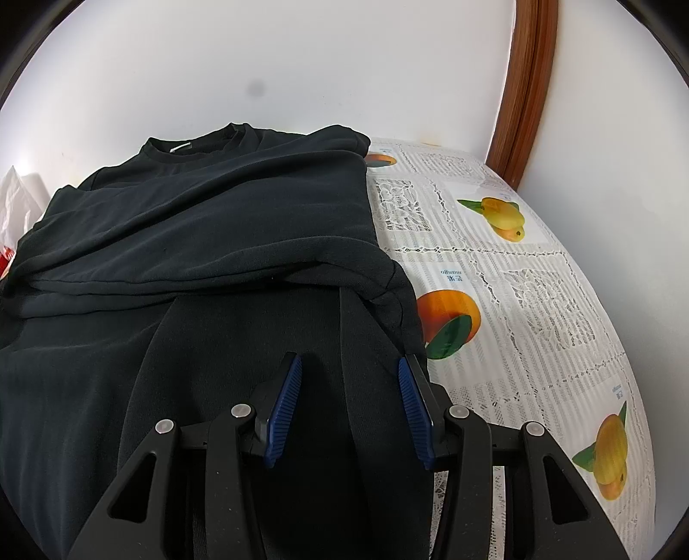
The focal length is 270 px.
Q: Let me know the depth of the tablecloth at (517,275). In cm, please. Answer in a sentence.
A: Along the camera's viewing axis, the tablecloth at (517,275) is 18.1 centimeters out.
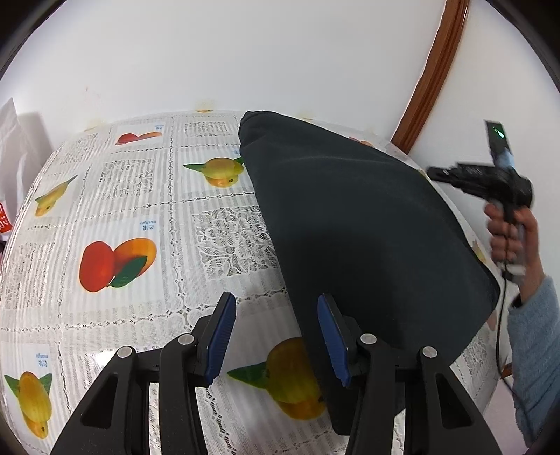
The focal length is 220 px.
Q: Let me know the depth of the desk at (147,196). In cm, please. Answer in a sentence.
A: Along the camera's viewing axis, the desk at (147,196) is 20.4 centimeters out.
